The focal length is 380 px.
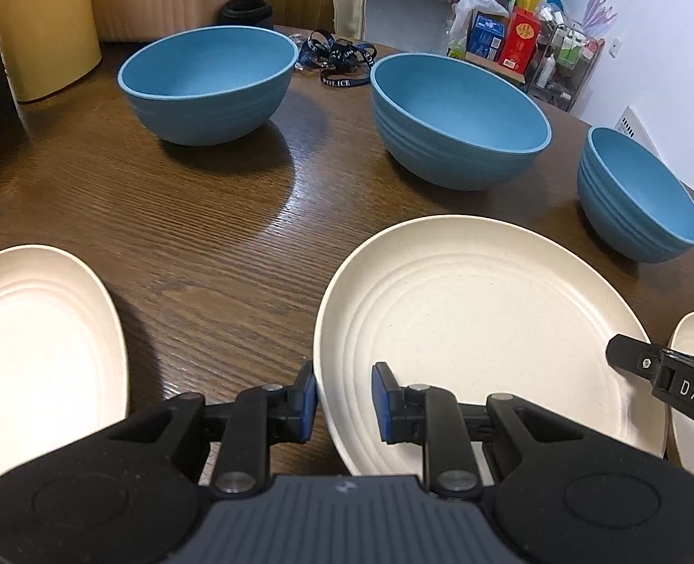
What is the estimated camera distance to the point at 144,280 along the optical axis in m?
0.220

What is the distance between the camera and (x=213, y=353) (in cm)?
20.2

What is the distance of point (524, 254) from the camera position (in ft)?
0.722

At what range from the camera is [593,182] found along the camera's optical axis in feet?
0.863

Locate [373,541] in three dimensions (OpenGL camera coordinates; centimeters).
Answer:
(0.4, -3.8, -4.7)

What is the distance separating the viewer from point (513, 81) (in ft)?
4.759

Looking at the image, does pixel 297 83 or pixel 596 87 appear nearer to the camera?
pixel 297 83

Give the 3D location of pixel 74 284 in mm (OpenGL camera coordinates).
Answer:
(-170, -2, -193)

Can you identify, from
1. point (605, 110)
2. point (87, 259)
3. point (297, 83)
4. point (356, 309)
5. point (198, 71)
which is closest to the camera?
point (356, 309)

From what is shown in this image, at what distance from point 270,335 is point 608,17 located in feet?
6.894

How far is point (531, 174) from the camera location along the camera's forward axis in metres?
0.338

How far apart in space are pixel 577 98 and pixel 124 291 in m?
2.079

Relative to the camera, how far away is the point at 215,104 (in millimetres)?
225

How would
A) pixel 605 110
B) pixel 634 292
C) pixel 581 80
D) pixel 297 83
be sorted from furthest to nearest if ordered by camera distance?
pixel 581 80 > pixel 605 110 > pixel 297 83 > pixel 634 292

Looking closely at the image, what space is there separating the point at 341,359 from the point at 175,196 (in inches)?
7.34

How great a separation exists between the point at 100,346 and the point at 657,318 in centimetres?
43.3

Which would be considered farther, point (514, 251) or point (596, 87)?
point (596, 87)

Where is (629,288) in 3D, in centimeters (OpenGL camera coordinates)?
(25.5, -0.6, -27.5)

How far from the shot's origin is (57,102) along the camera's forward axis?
32.3 centimetres

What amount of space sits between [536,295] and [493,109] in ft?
0.633

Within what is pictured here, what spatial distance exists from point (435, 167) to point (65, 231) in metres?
0.281

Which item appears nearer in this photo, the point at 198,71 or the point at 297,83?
the point at 198,71

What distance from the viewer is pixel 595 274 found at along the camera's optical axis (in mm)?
202
